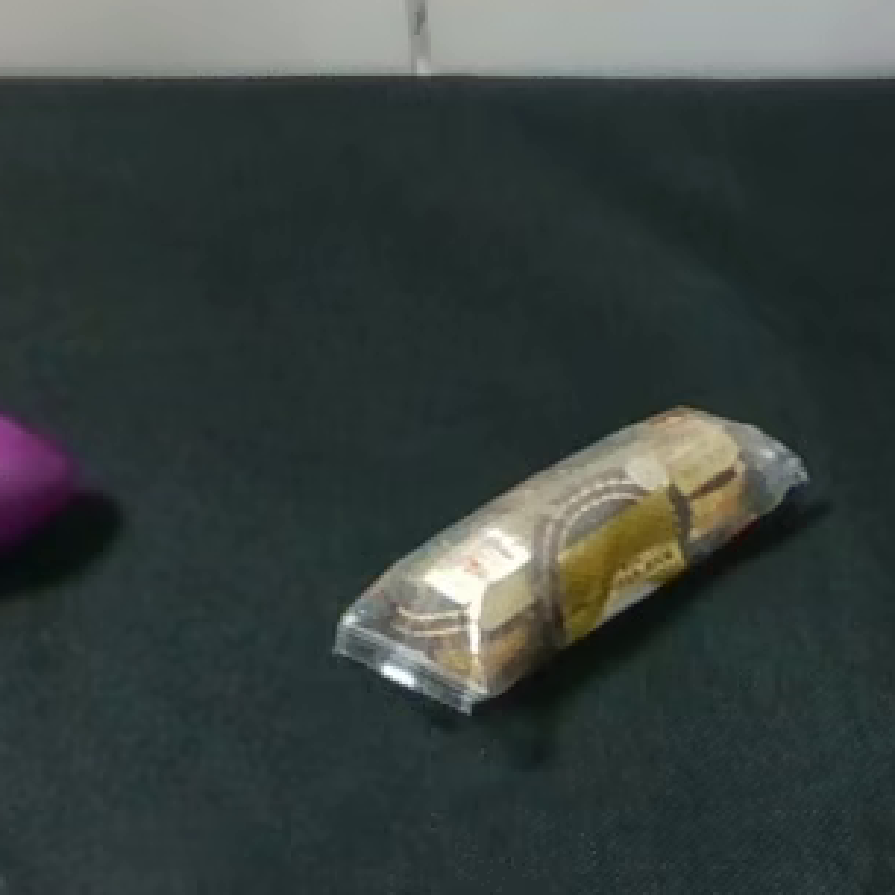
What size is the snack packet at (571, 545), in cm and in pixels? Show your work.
Real size ≈ 12.5 cm
Edges: (381, 671), (752, 428)
Size in the image = √((752 − 381)² + (671 − 428)²) = 443 px
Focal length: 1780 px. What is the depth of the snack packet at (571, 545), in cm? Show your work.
Distance from the camera = focal length × real size / size in the image = 1780 × 12.5 / 443 = 50.2 cm
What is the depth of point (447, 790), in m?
0.449
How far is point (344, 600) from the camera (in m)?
0.490
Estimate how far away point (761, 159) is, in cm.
64.5
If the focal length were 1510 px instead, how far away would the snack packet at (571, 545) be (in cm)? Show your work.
Distance from the camera = focal length × real size / size in the image = 1510 × 12.5 / 443 = 42.6 cm
